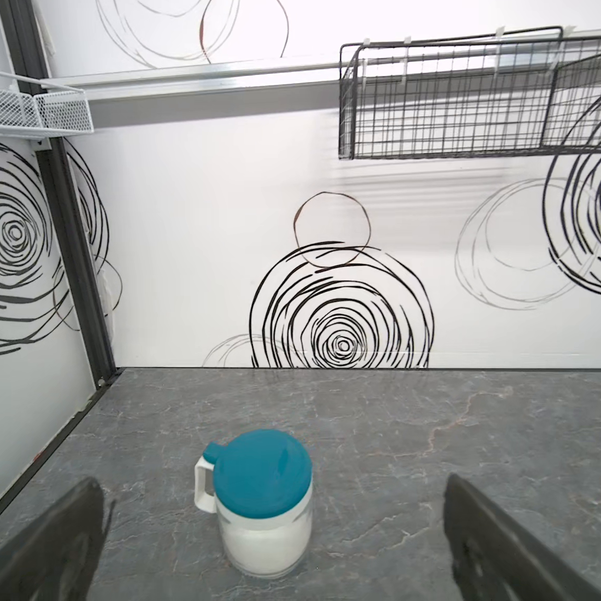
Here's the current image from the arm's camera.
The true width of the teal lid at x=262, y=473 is 3.3 in.
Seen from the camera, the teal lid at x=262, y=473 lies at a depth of 11.5 in.
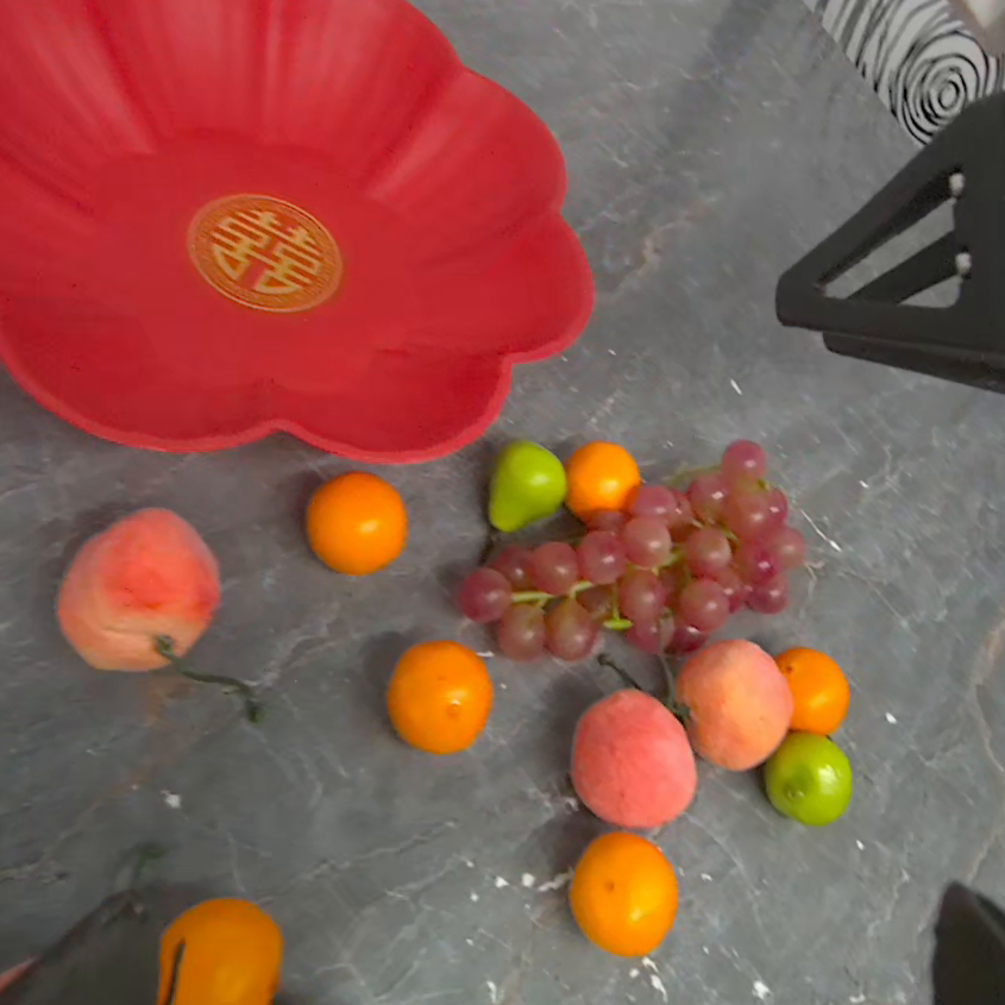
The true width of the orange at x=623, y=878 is 1.3 in.
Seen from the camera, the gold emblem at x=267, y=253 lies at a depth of 13.1 in.
